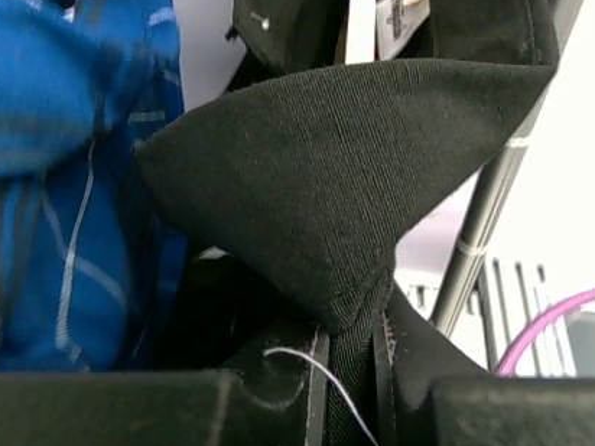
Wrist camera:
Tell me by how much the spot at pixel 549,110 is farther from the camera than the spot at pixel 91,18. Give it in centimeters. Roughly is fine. The spot at pixel 549,110 sits 30 cm further back.
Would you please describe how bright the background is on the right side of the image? Very bright and overexposed.
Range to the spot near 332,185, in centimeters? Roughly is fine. Depth: 9 cm.
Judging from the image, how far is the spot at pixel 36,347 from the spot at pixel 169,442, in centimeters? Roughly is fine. It comes to 20 cm.
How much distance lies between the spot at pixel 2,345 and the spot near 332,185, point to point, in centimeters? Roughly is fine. My estimate is 16 cm.
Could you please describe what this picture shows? A piece of black ribbed fabric is bunched up near the gripper, with blue patterned fabric on the left and a metal pole and a curved pink object on the right.
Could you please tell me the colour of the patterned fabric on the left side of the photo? The patterned fabric on the left is blue.
